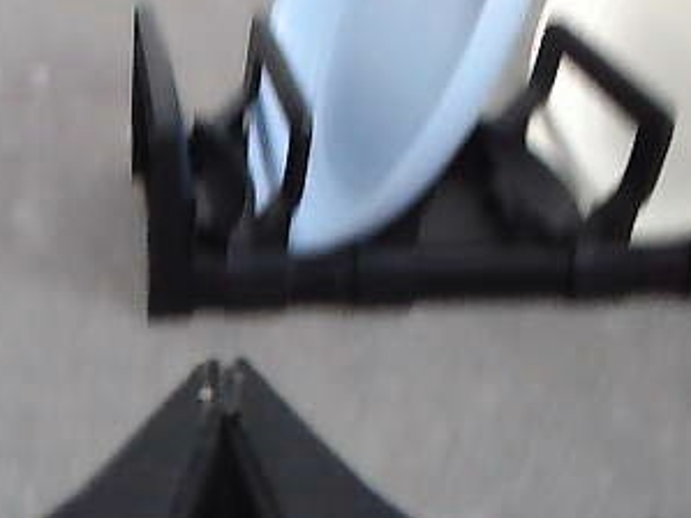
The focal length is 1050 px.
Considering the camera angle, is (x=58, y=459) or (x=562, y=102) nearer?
(x=58, y=459)

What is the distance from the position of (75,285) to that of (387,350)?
0.392 feet

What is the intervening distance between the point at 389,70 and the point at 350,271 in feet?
0.270

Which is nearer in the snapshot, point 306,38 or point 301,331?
point 301,331

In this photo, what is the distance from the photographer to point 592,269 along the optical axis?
1.384 ft

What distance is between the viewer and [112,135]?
496mm

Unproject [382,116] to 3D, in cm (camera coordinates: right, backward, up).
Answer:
(1.4, -40.3, 5.5)

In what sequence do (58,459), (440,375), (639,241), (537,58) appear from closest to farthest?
(58,459)
(440,375)
(639,241)
(537,58)

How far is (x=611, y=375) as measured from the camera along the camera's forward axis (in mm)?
392

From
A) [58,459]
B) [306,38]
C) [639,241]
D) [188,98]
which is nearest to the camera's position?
[58,459]

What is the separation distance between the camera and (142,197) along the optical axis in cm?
45.3

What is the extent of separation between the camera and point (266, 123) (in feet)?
1.469

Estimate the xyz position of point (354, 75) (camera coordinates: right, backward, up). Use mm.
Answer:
(4, -433, 76)

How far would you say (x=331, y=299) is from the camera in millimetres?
401

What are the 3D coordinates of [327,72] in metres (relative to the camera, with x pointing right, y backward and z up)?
(-0.008, -0.454, 0.081)

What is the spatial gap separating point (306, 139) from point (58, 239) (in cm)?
11.6

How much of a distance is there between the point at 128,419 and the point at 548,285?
176mm

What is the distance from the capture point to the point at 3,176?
1.478 ft

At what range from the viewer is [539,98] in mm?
497

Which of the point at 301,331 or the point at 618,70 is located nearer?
the point at 301,331

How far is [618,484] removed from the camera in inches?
13.62

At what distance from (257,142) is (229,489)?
1.139 feet

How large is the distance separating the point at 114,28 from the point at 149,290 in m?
0.281
